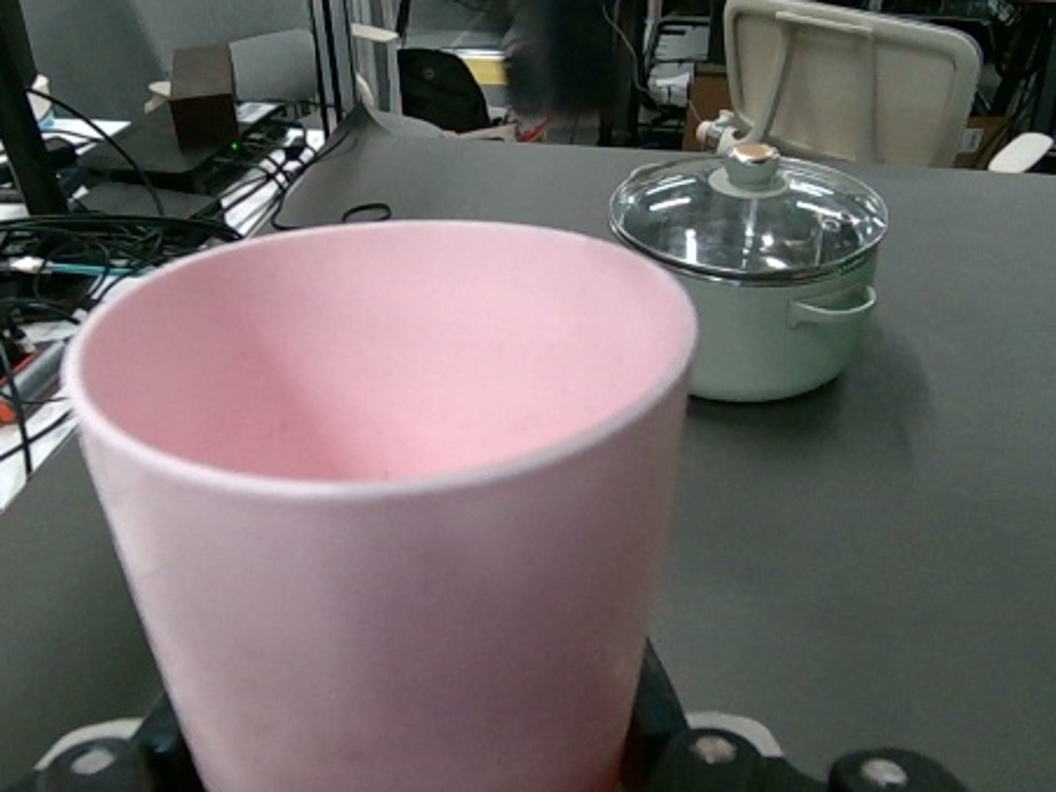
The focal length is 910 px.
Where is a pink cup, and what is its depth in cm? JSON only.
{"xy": [388, 566], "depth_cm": 7.5}
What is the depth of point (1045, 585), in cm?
63.3
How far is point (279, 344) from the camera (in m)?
0.129
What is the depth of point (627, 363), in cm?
11.2
